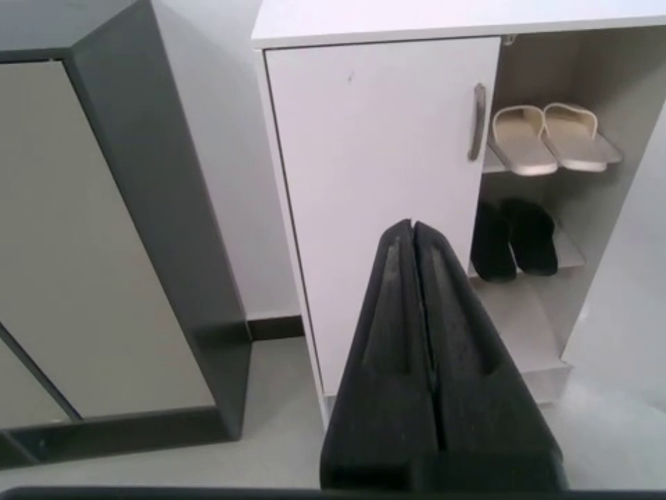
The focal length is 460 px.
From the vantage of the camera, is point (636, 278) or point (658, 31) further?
point (636, 278)

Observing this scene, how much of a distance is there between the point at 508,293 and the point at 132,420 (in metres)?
0.854

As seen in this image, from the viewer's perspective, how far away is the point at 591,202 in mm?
746

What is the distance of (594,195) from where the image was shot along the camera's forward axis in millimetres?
735

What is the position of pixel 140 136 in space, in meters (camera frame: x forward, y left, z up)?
(0.642, 0.260, 0.155)

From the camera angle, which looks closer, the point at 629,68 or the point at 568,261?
the point at 629,68

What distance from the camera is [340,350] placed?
2.673ft

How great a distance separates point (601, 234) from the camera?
71.6 cm

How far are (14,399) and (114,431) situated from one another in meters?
0.195

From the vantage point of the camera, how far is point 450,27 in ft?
1.558

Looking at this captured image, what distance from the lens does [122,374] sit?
0.818 meters

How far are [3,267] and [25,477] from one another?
0.559 meters

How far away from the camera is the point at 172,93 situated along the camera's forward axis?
778 millimetres

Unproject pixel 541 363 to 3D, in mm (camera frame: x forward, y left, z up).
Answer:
(883, -432, -234)

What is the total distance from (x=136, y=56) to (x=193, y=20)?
13.7cm

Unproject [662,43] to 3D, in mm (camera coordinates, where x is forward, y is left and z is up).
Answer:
(549, -434, 272)

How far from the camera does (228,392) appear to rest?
0.950m

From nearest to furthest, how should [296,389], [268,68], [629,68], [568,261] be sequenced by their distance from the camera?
[268,68] < [629,68] < [568,261] < [296,389]

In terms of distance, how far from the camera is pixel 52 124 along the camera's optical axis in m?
0.533

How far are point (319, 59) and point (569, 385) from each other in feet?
3.031

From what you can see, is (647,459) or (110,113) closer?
(110,113)

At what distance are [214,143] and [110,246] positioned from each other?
307mm

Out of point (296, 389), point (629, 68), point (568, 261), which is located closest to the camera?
point (629, 68)
